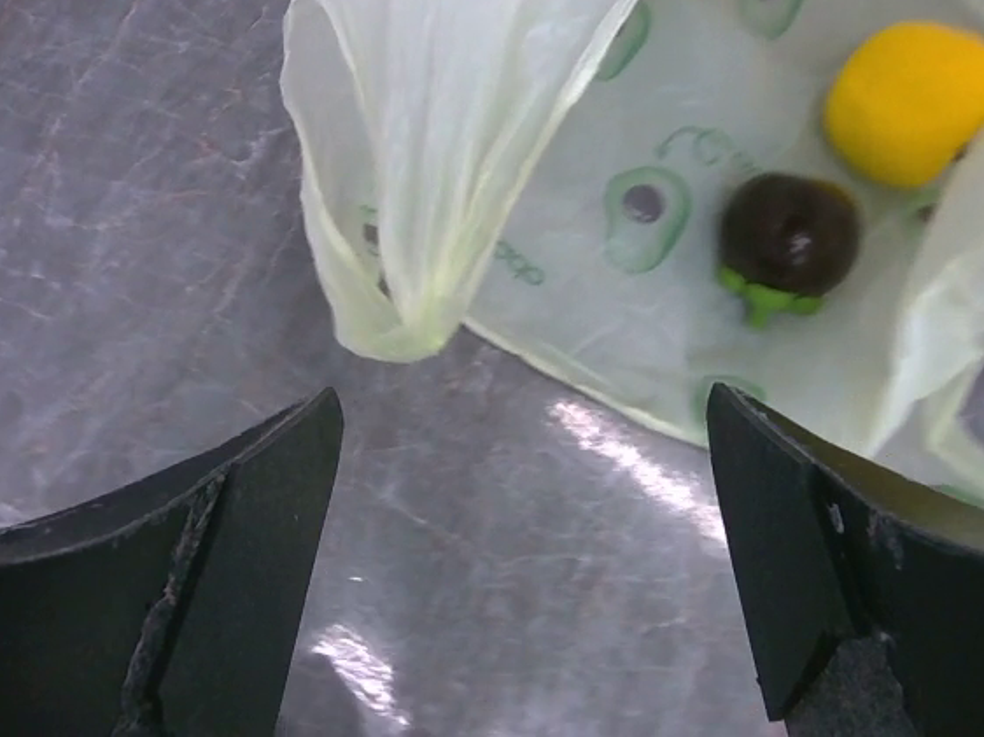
Input: Suppose the picture is shown in a mirror. Does the orange at 913,100 then appear on the right?
Output: no
Input: Which half, bottom or top, does the orange at 913,100 occupy after the frame is given a three-quarter turn anticlockwise?
Output: bottom
Input: If y grows downward from the top of the photo, does the dark brown round fruit at 790,228 have a bigger y than the orange at 913,100?
Output: yes
